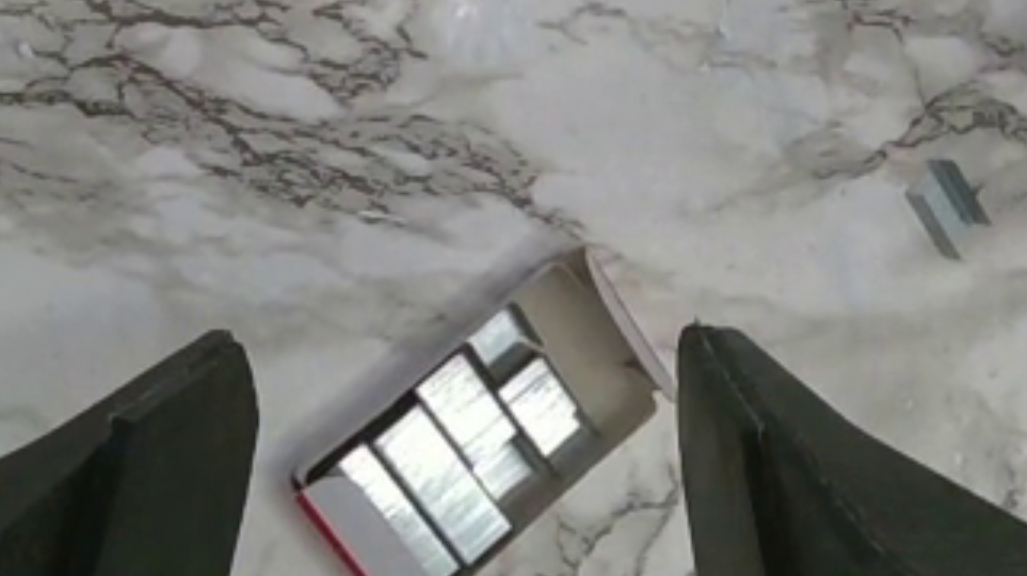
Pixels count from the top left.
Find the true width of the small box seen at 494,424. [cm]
Around 4.0 cm, I'd say.
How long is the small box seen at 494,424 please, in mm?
Roughly 75 mm.
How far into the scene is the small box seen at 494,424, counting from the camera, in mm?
251 mm, roughly.
